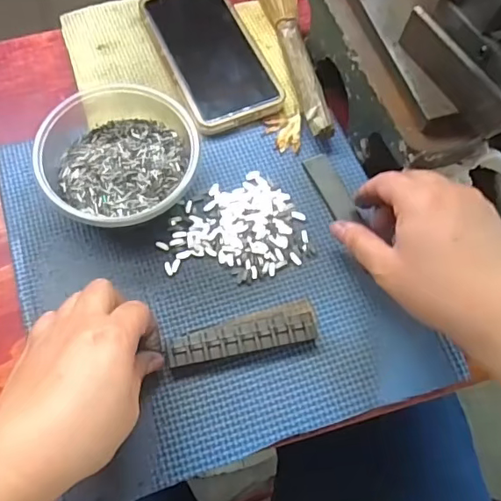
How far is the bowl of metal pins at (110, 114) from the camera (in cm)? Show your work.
Endpoints: (32, 156), (200, 156)
Real size: about 12.4 cm
Size in pixels = 200 - 32 = 168 px
Focal length: about 510 px
Depth = focal length * real size / size in pixels = 510 * 12.4 / 168 = 37.6 cm
